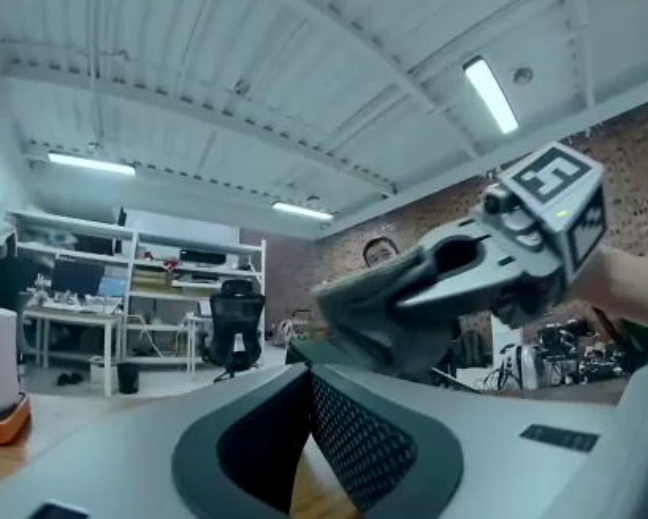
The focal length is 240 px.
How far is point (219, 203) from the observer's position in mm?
4601

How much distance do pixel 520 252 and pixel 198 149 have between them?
385.8 cm

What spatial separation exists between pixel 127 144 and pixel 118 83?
125.2cm

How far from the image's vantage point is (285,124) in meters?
2.730

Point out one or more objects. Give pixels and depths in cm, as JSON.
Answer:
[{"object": "cloth", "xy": [355, 312], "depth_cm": 18.2}]

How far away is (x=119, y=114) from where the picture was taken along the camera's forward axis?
2.065 meters

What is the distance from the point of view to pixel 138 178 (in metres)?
3.218

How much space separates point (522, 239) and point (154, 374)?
3.692 metres

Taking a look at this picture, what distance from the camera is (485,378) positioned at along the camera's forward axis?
2835 mm

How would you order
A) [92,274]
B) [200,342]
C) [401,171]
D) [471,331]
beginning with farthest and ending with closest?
[401,171]
[471,331]
[200,342]
[92,274]

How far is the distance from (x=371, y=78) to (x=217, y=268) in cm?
346.4

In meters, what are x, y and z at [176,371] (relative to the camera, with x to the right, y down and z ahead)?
(-2.058, 1.616, 2.896)

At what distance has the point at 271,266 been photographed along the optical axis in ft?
19.535

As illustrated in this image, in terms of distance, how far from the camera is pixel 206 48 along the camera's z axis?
1543 mm

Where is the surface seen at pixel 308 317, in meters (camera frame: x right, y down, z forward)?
(-0.403, 1.499, 6.083)

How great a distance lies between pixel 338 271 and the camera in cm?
559.1

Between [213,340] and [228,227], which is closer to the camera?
[213,340]

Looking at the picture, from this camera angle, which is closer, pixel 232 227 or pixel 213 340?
pixel 213 340
